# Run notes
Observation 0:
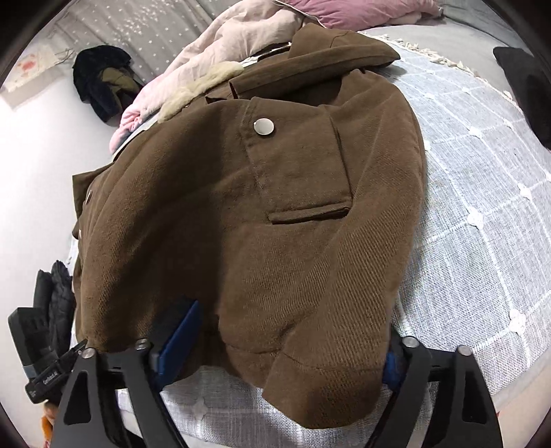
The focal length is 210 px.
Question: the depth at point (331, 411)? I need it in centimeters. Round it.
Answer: 6 cm

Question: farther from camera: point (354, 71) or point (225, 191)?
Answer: Point (354, 71)

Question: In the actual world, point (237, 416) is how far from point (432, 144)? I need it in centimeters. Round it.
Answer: 27 cm

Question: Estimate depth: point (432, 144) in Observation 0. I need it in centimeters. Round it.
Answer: 13 cm

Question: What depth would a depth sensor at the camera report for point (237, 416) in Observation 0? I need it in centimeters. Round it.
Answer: 11 cm

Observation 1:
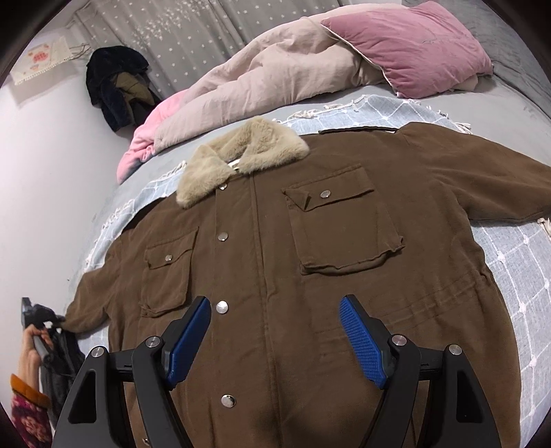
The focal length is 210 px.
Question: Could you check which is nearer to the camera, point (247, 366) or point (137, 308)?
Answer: Point (247, 366)

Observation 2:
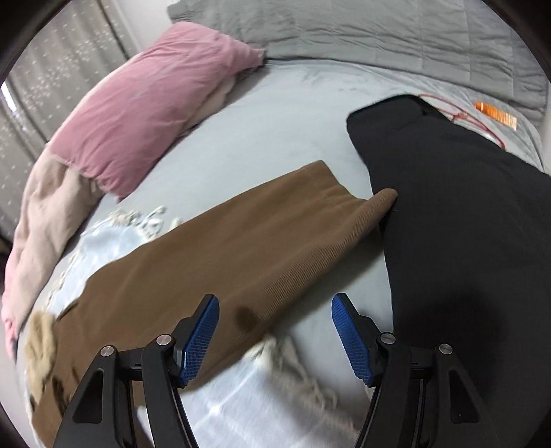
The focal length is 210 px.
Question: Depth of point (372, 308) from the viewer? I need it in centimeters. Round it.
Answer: 14 cm

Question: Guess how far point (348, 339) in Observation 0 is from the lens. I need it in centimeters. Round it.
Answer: 7 cm

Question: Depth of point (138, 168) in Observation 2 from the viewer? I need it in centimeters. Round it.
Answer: 39 cm

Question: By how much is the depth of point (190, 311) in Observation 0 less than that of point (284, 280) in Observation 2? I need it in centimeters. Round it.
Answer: 6 cm

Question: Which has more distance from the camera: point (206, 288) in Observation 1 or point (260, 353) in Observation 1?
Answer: Point (206, 288) in Observation 1

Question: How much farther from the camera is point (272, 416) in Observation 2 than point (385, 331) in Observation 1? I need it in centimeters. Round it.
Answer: 4 cm

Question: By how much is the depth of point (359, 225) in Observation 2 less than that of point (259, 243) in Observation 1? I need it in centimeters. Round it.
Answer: 9 cm

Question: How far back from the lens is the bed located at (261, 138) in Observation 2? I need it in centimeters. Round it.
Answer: 31 cm

